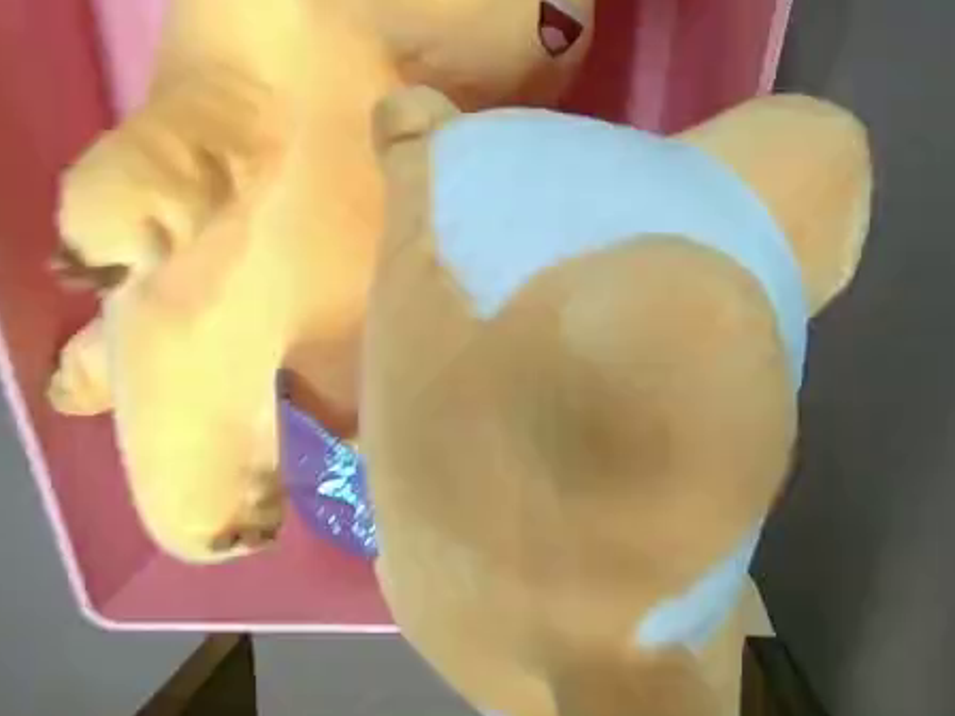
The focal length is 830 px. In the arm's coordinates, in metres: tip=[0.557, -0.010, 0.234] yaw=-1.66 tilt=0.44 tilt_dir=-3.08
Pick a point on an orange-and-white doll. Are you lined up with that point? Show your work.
Orange-and-white doll: at (587, 410)
Where the gripper would land: (503, 564)
Offset right in the picture: about 0.017 m
Offset up in the picture: about 0.044 m
Picture right, in the arm's axes = (cos(yaw), sin(yaw)) = (cos(-1.66), sin(-1.66)) = (-0.089, -0.996)
Picture up, in the arm's axes = (-sin(yaw), cos(yaw)) = (0.996, -0.089)
Move = offset right * picture right + offset up * picture up = 0.017 * (-0.089, -0.996) + 0.044 * (0.996, -0.089) = (0.042, -0.021) m
Target = tip + move = (0.557, -0.010) + (0.042, -0.021) = (0.599, -0.031) m
Length of the move = sqrt(0.042^2 + (-0.021)^2) = 0.047 m
Lined up (within 0.02 m)? 0.047 >= 0.02, so no
